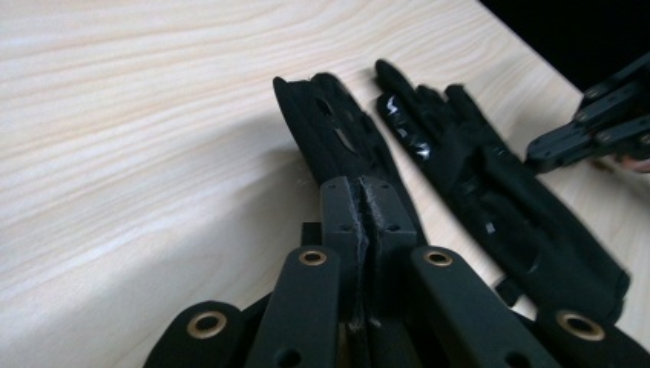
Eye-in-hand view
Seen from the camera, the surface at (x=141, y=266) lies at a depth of 13 centimeters.
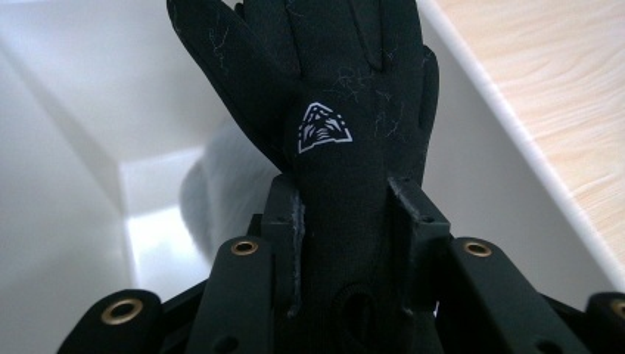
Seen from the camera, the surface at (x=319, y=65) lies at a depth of 11 centimeters.
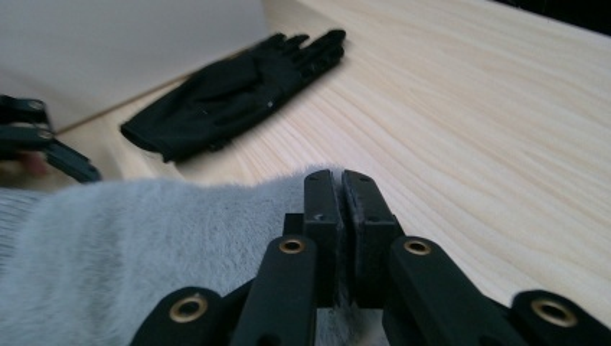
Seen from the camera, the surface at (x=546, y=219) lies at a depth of 19 centimeters.
